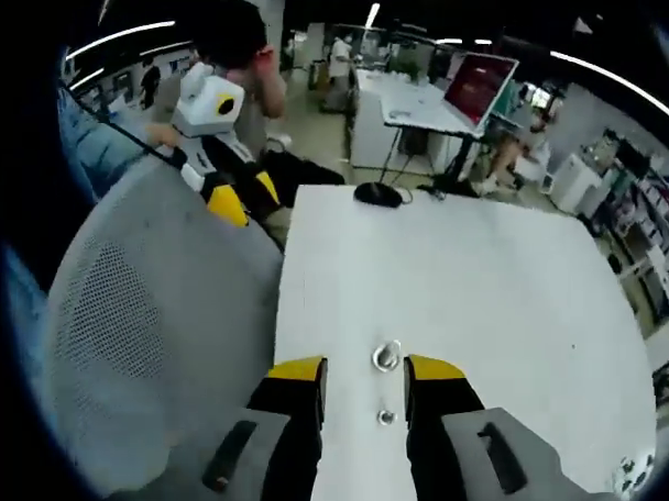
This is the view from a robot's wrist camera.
depth from camera for the point at (267, 253)
[A] 40 centimetres [B] 67 centimetres [C] 14 centimetres [D] 23 centimetres
A
How far back from the lens is the point at (500, 371)?
[A] 15 centimetres [B] 27 centimetres [C] 48 centimetres
B
Which one is more distant from the lens: the point at (341, 111) or the point at (512, 399)?
[A] the point at (512, 399) [B] the point at (341, 111)
B
which one is more distant the point at (368, 178) or the point at (336, 390)
[A] the point at (336, 390) [B] the point at (368, 178)
B
How far is the point at (207, 170) from where the picture was taken?
[A] 14 centimetres [B] 21 centimetres
B
